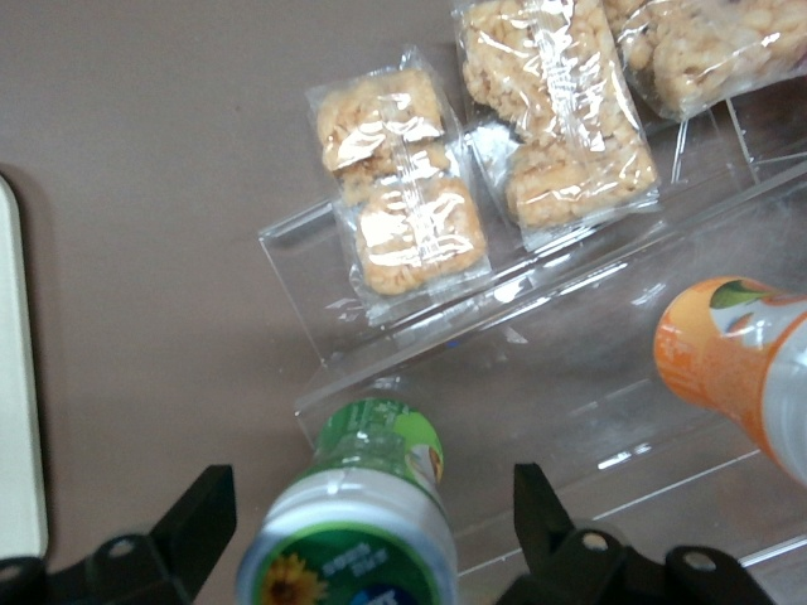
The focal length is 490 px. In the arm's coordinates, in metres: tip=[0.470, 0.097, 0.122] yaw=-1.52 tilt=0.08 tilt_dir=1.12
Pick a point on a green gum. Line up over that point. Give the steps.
Green gum: at (375, 444)
Spot straight below the gripper: (378, 470)
Gap right in the image ≈ -0.001 m
Gap up in the image ≈ 0.009 m
Image right, in the arm's axes = (cos(yaw), sin(yaw)) = (cos(-1.52), sin(-1.52)) = (0.051, -0.999)
Image up, in the arm's axes = (-sin(yaw), cos(yaw)) = (0.999, 0.051)
Move = gap right · image right + gap up · image up = -0.001 · (0.051, -0.999) + 0.009 · (0.999, 0.051) = (0.009, 0.001) m
New position = tip + move = (0.470, 0.097) + (0.009, 0.001) = (0.479, 0.098) m
Distance to move = √(0.009² + 0.001²) = 0.009 m
Lined up to begin with (within 0.02 m)? 0.009 < 0.02, so yes
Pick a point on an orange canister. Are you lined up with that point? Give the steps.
Orange canister: at (738, 366)
Spot straight below the gripper: (378, 470)
Gap right in the image ≈ 0.102 m
Gap up in the image ≈ 0.035 m
Image right, in the arm's axes = (cos(yaw), sin(yaw)) = (cos(-1.52), sin(-1.52)) = (0.051, -0.999)
Image up, in the arm's axes = (-sin(yaw), cos(yaw)) = (0.999, 0.051)
Move = gap right · image right + gap up · image up = 0.102 · (0.051, -0.999) + 0.035 · (0.999, 0.051) = (0.040, -0.100) m
New position = tip + move = (0.470, 0.097) + (0.040, -0.100) = (0.510, -0.003) m
Distance to move = √(0.040² + (-0.100)²) = 0.108 m
Lined up (within 0.02 m)? 0.108 ≥ 0.02, so no
